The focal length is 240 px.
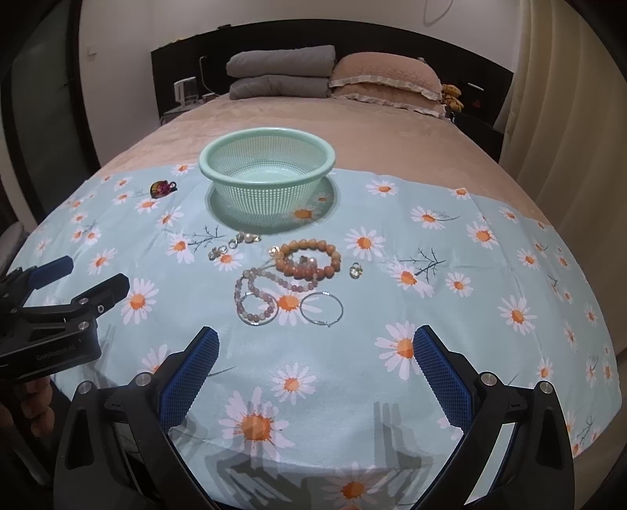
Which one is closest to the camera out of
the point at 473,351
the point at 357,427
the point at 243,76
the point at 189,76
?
the point at 357,427

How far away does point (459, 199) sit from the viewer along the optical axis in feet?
1.31

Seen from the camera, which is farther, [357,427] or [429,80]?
[429,80]

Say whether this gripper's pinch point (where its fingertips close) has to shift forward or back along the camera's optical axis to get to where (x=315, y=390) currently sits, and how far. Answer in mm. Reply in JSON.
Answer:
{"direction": "forward", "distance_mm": 55}

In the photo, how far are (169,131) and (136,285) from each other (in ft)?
2.63

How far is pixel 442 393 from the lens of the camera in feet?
0.25

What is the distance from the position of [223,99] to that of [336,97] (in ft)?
2.19

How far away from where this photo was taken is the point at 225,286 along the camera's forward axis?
0.26m

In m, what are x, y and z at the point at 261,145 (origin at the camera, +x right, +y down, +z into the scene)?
(-0.096, -0.215, 0.407)

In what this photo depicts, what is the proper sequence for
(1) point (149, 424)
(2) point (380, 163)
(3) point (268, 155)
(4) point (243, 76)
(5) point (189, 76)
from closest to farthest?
(1) point (149, 424), (3) point (268, 155), (2) point (380, 163), (4) point (243, 76), (5) point (189, 76)

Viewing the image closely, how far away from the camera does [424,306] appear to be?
0.815 feet

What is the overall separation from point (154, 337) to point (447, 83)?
1989 mm

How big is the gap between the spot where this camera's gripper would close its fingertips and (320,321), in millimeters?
108

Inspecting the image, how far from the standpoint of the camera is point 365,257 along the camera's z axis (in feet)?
0.97

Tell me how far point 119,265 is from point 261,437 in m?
0.29

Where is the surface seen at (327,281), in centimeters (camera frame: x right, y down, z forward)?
(1.5, 2.3, 27.0)

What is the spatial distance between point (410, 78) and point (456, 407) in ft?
4.80

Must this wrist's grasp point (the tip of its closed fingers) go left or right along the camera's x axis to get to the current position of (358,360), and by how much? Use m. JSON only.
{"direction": "right", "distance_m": 0.040}

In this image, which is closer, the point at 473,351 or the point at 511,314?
the point at 473,351

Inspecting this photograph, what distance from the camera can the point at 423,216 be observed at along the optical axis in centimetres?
35.2

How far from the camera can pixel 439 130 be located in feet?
2.73

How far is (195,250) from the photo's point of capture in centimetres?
29.0

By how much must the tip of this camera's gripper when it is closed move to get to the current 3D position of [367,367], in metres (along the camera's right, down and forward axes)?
(0.048, 0.060, 0.071)

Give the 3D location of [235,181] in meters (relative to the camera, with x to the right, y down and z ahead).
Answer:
(-0.093, -0.095, 0.266)

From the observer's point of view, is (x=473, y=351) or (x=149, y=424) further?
(x=473, y=351)

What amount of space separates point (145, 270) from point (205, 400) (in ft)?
0.61

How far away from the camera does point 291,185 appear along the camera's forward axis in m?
0.28
